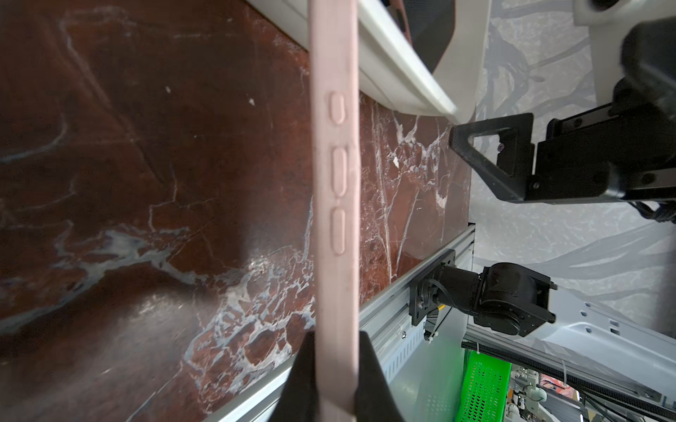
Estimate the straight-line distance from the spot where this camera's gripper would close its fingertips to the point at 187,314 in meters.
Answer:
0.088

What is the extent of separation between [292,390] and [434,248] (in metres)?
0.413

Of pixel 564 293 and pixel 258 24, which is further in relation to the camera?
pixel 564 293

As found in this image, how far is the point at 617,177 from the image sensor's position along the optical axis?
0.142 meters

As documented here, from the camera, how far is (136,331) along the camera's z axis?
11.3 cm

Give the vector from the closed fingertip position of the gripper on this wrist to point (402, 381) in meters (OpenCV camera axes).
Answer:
(0.101, 0.195, 0.266)

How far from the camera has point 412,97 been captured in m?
0.177

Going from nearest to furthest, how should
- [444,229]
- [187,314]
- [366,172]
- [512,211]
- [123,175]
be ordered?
1. [123,175]
2. [187,314]
3. [366,172]
4. [444,229]
5. [512,211]

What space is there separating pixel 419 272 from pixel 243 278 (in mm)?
303

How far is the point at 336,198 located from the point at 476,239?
0.732m

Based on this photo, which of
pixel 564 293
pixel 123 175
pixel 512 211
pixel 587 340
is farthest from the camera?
pixel 512 211

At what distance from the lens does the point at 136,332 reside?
0.113 m

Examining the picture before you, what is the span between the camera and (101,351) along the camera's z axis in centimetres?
10.4

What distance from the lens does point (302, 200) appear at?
7.18 inches

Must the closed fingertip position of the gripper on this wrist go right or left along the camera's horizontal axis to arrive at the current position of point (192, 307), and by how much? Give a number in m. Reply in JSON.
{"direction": "left", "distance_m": 0.080}

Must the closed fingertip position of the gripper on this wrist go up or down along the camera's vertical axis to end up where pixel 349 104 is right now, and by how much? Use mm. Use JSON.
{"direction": "up", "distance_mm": 73}

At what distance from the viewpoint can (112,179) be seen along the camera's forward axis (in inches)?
3.97

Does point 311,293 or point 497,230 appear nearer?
point 311,293

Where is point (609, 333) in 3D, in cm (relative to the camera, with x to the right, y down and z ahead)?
(32.6, 13.9, 28.1)

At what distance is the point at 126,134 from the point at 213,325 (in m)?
0.104

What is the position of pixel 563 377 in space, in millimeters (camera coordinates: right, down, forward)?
(534, 370, 556)

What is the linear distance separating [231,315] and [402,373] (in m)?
0.322

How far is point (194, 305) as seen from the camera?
0.132 metres

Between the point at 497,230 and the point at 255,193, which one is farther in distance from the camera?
the point at 497,230

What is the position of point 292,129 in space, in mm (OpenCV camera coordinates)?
(-31, -54, 168)

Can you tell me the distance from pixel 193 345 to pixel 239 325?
0.027 meters

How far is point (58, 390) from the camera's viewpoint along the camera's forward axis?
0.096 meters
